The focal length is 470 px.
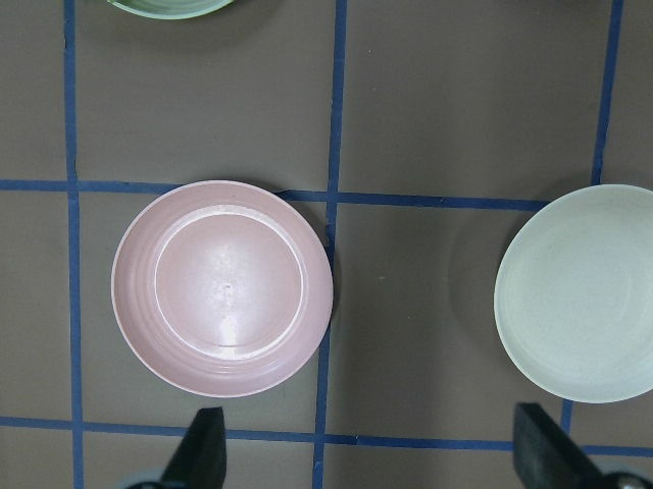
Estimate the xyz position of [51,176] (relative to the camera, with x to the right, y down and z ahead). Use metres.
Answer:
(-0.262, -0.066, 0.446)

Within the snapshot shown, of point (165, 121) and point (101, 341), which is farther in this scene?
point (101, 341)

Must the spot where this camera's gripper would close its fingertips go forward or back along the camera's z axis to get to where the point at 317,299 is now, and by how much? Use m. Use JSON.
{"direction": "forward", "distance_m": 0.289}

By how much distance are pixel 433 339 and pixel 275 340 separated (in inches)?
6.04

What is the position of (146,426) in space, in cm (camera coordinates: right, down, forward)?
(-18.5, 18.3, 48.0)

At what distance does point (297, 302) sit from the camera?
0.457 metres

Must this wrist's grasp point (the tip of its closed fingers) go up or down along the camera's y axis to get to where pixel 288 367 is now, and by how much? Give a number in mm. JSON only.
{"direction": "down", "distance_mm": 58}

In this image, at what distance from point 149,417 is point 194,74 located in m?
0.338

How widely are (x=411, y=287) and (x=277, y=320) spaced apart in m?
0.134

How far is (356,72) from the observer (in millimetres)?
431

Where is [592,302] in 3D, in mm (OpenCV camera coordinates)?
(250, 53, 449)

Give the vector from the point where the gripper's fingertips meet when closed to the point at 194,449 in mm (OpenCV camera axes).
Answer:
(-47, -5, -39)

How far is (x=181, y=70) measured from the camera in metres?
0.432

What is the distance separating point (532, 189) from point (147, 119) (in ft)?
1.195

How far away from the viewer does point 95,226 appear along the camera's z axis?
1.486 feet

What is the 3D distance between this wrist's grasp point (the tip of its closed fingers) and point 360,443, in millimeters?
348

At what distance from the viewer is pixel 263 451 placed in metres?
0.481

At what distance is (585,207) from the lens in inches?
16.73

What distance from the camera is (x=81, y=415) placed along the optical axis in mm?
478

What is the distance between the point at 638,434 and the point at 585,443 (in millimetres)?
54

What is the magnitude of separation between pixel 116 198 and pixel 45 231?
78 millimetres

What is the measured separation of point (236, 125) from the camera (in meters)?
0.439

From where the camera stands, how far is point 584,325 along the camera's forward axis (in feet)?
1.481

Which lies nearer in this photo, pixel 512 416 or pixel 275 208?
pixel 275 208
